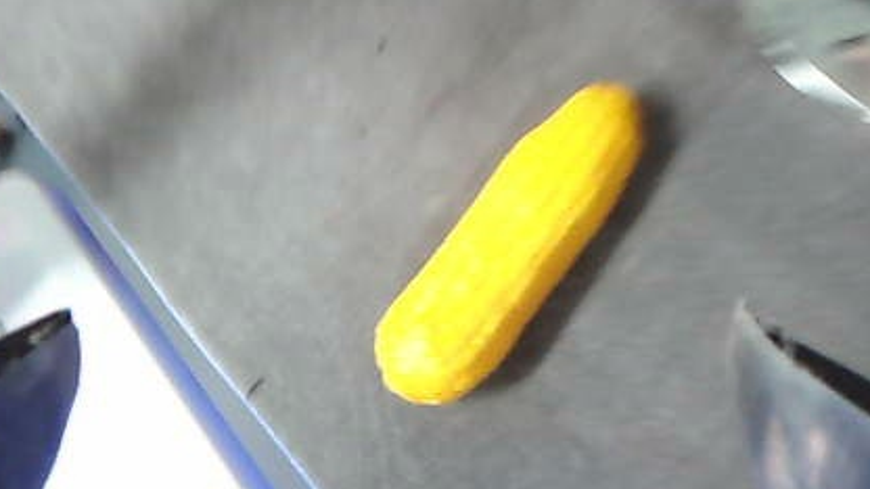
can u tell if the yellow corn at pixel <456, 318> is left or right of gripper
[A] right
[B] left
A
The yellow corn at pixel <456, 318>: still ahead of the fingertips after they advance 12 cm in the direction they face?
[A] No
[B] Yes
B
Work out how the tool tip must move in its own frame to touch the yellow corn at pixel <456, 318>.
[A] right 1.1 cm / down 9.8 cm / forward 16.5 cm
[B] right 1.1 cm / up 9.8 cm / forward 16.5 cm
A
